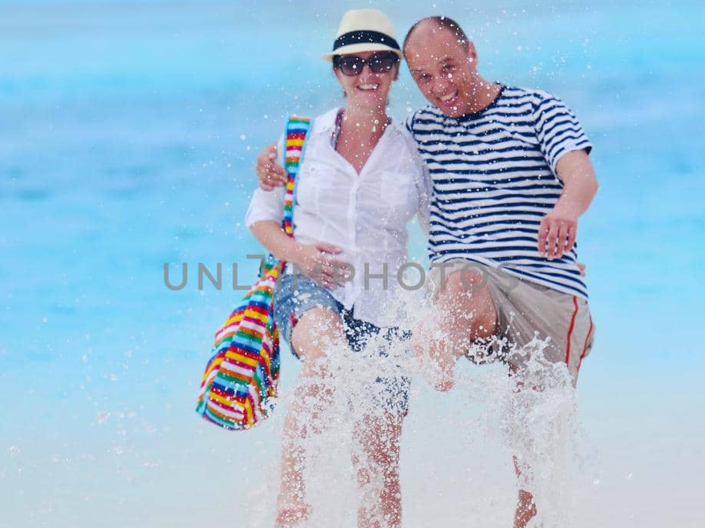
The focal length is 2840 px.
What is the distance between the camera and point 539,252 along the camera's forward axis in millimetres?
7772

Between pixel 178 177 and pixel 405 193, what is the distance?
2031 centimetres

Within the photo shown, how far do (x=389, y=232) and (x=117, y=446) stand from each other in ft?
12.6

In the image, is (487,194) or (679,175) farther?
(679,175)

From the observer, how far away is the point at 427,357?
7.77 m

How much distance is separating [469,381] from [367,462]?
39 cm

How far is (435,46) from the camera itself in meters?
8.00

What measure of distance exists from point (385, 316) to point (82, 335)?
25.7ft

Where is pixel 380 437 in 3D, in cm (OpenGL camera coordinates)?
(8, -50, -823)

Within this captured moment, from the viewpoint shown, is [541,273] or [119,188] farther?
[119,188]

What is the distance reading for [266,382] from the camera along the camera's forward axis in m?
8.37

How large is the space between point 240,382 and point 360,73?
969 millimetres

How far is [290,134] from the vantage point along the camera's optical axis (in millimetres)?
8344

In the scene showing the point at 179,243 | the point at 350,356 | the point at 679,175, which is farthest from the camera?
the point at 679,175

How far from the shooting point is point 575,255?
8.30 m

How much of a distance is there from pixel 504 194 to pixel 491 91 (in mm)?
325

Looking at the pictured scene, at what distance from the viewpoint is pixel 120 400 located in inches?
519

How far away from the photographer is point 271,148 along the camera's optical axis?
329 inches

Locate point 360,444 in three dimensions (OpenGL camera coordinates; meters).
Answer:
(0.02, -0.52, -8.25)

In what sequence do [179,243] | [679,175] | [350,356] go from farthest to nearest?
[679,175]
[179,243]
[350,356]

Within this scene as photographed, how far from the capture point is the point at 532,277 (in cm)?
805

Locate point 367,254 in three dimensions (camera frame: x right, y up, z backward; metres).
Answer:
(0.04, 0.03, -8.18)
